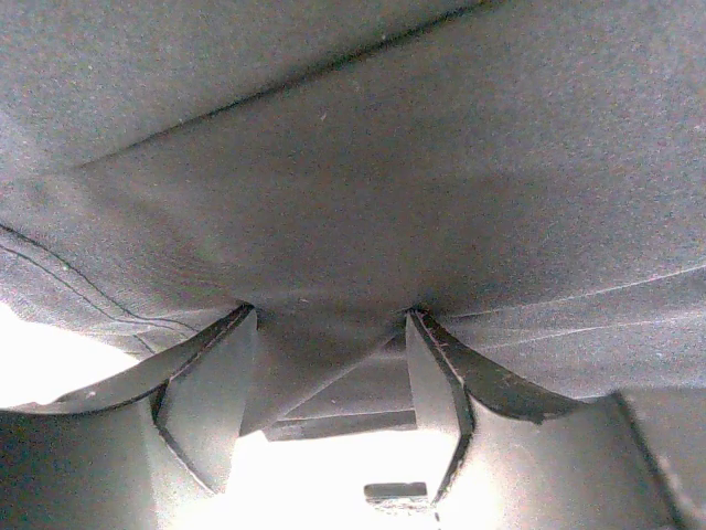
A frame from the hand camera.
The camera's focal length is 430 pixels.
depth at the black cloth @ (386, 166) (centimeters)	9.8
depth at pixel (84, 96) (centimeters)	8.8
depth at pixel (537, 346) (centimeters)	15.3
depth at pixel (253, 295) (centimeters)	13.6
